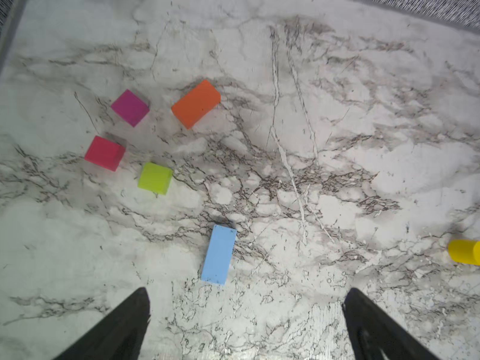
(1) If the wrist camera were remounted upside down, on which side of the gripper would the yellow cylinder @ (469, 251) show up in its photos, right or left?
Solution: left
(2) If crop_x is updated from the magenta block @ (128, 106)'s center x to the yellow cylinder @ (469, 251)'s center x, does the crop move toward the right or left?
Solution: right
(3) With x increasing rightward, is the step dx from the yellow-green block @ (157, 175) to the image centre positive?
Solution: yes
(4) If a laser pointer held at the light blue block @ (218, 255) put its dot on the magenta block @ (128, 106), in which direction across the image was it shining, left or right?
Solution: left
